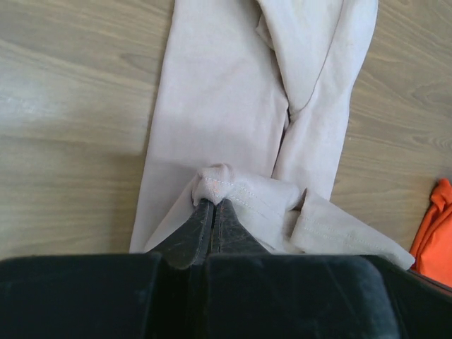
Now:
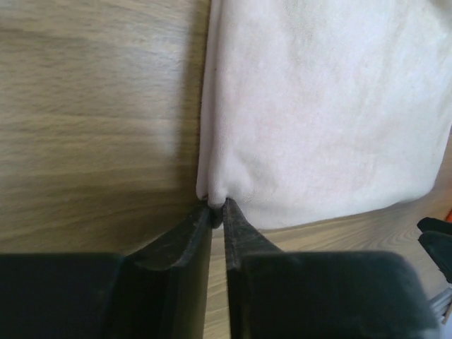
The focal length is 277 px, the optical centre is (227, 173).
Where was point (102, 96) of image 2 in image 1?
[93, 168]
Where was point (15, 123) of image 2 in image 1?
[48, 182]
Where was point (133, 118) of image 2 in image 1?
[109, 180]
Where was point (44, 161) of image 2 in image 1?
[58, 202]
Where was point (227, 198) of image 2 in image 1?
moved
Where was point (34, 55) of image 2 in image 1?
[61, 150]
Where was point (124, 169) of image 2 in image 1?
[102, 208]
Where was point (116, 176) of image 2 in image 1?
[97, 212]
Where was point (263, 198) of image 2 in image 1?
hidden
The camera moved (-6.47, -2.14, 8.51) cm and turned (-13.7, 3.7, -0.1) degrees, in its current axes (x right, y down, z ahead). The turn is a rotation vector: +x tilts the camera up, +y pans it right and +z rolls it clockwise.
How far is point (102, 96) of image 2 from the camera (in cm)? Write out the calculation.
In image 1: (93, 168)
Lens distortion: small
Corrected for the turn = (93, 168) rotated by (13.7, -3.7, 0.1) degrees = (65, 98)
Shift in x = 65 − 102 = -37 px
Pixels from centre = 65 − 227 = -162 px
Depth = (focal length × move right − pixels from centre × move ahead) / shift = (277 × (-6.47) − (-162) × 8.51) / (-37) = (-1792.19 − (-1378.62)) / (-37) = -413.57 / (-37) = 11.2 cm
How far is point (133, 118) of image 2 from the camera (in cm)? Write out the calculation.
In image 1: (109, 180)
Lens distortion: small
Corrected for the turn = (109, 180) rotated by (13.7, -3.7, 0.1) degrees = (84, 112)
Shift in x = 84 − 133 = -49 px
Pixels from centre = 84 − 227 = -143 px
Depth = (focal length × move right − pixels from centre × move ahead) / shift = (277 × (-6.47) − (-143) × 8.51) / (-49) = (-1792.19 − (-1216.93)) / (-49) = -575.26 / (-49) = 11.7 cm
